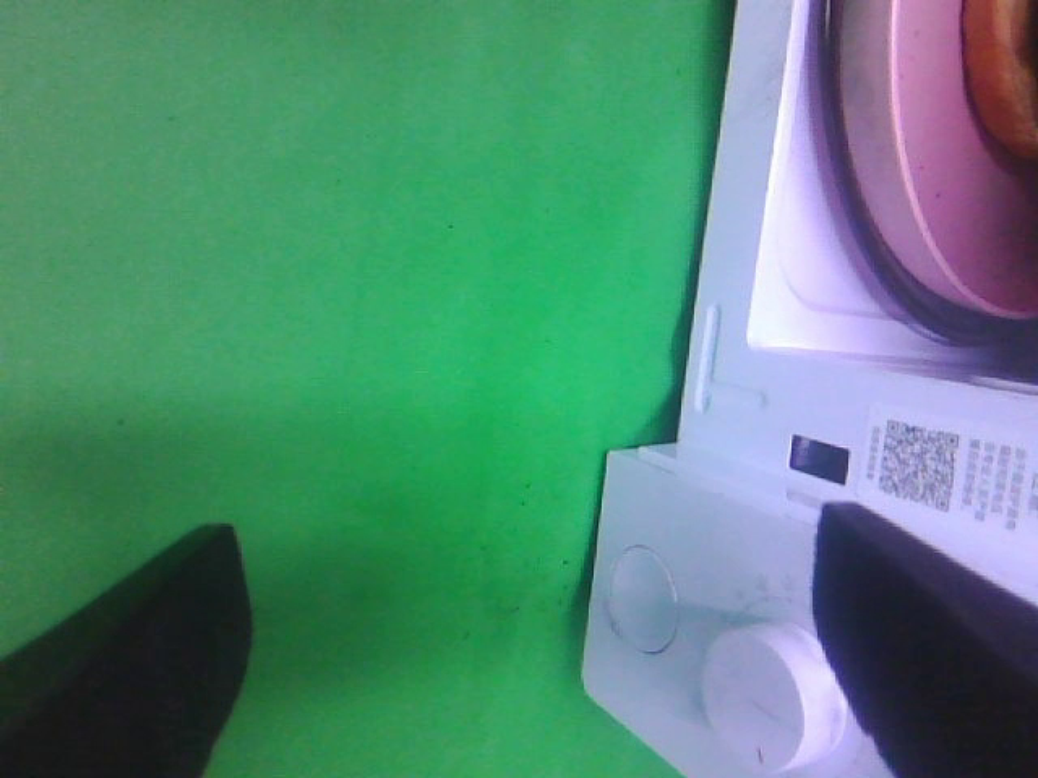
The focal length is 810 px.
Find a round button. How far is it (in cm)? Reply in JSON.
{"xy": [641, 597], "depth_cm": 28.2}
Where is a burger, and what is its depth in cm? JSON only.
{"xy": [1006, 64], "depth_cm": 28.9}
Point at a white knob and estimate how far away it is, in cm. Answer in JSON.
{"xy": [777, 689], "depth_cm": 21.3}
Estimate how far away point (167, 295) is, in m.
0.234
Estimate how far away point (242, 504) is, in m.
0.254
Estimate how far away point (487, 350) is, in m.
0.291
